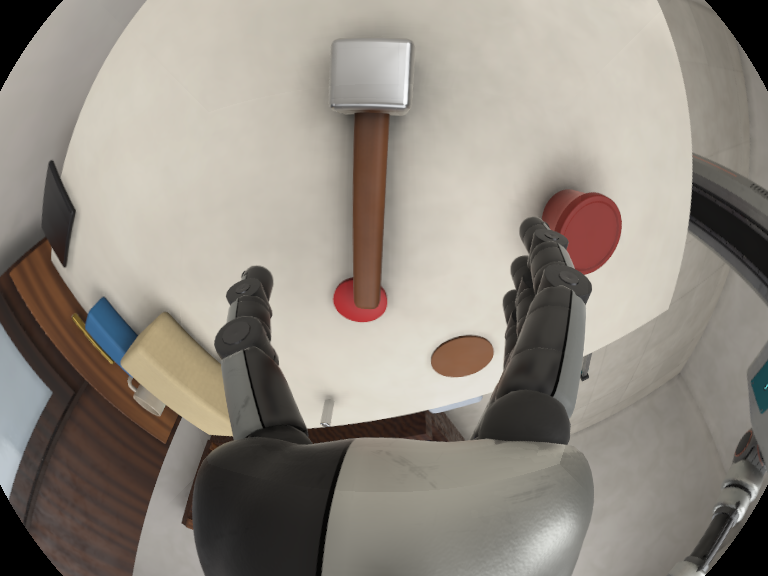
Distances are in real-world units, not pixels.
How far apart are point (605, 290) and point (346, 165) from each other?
0.359 meters

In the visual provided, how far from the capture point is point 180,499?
49.19 inches

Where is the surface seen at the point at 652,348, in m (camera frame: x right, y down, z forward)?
(2.615, 0.589, 1.508)

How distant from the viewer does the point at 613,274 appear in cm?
25.1

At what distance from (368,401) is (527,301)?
0.388m

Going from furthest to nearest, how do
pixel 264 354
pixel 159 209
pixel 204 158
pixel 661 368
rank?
pixel 661 368
pixel 159 209
pixel 204 158
pixel 264 354

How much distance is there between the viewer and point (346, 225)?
23.7 centimetres

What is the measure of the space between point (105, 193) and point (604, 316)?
0.761m

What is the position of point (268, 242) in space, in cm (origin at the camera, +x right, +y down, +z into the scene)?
(-12.0, -4.7, 24.9)

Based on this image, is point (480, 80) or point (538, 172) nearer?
point (480, 80)

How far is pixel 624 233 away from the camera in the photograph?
0.216 metres

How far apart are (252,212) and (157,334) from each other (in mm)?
266

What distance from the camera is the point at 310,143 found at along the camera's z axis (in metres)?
0.191

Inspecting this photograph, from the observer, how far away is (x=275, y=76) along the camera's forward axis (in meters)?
0.153

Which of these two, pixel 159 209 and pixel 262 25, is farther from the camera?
pixel 159 209

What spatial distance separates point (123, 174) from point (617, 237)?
22.02 inches

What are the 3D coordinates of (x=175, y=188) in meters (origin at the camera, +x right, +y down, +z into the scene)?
(-0.231, -0.110, 0.208)

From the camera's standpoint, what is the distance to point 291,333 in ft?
1.076

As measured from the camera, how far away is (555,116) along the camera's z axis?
0.160 m

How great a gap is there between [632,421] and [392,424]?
3.742m

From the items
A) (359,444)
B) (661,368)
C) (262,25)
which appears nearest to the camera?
(359,444)

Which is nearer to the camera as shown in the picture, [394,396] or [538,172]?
[538,172]

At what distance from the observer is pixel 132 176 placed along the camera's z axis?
0.191 metres
